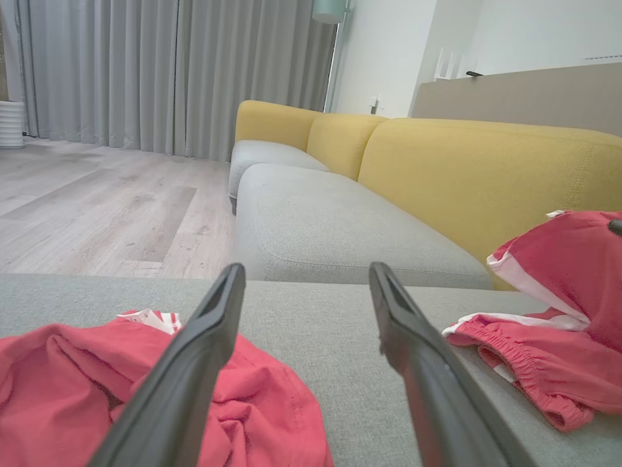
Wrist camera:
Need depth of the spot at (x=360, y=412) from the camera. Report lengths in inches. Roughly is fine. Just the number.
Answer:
9
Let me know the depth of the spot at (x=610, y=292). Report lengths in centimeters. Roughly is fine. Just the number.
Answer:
29
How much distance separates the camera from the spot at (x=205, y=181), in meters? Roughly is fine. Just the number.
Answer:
2.46
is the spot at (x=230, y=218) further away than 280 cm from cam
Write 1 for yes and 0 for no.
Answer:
0
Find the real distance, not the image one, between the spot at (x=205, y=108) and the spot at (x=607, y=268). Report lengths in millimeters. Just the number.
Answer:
3515
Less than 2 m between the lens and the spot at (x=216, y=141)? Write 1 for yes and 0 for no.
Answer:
0
